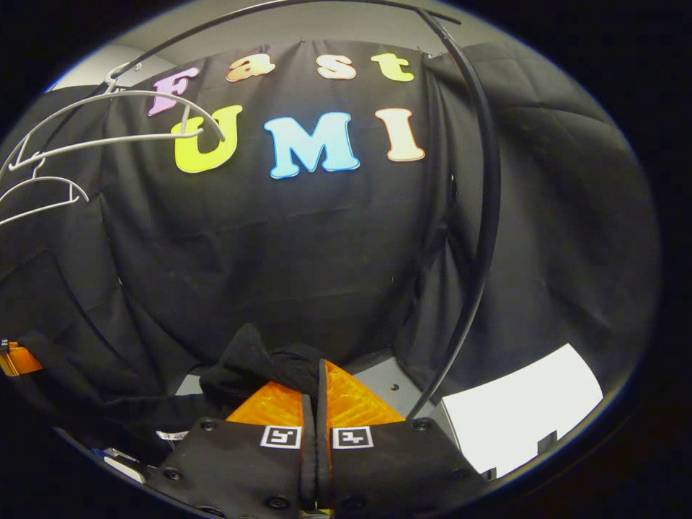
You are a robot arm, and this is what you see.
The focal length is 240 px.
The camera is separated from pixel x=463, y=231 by 855 mm.
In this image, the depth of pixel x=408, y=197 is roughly 946 mm.
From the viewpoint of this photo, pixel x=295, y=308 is 985 mm away.
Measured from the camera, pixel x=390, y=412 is 78 mm away.
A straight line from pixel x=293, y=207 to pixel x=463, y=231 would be 698 mm long.
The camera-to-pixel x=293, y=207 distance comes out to 870 mm.
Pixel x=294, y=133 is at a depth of 784 mm.
